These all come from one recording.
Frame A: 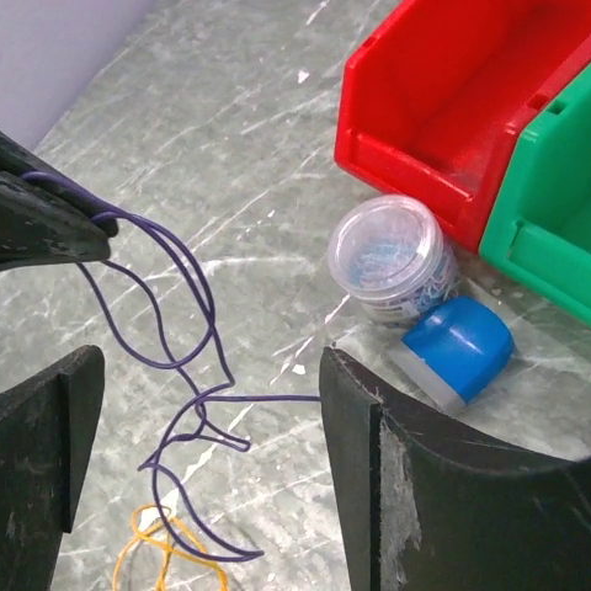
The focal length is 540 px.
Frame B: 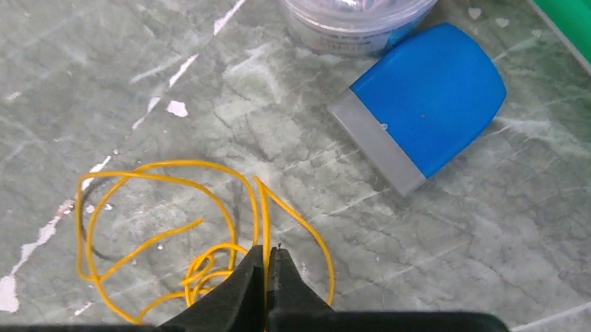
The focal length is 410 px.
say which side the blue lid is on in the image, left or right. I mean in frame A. right
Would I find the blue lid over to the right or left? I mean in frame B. right
